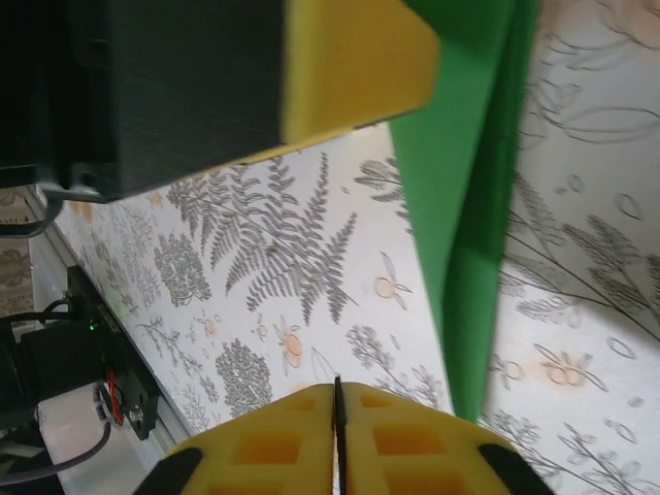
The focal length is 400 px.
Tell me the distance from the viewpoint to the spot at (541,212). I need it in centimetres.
That's 11.2 centimetres.
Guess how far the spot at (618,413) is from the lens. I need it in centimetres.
Looks like 10.7 centimetres.
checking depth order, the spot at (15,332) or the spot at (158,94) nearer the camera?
The spot at (158,94) is closer.
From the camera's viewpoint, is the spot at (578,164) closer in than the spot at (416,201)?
Yes.
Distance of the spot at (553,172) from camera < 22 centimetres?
Yes.
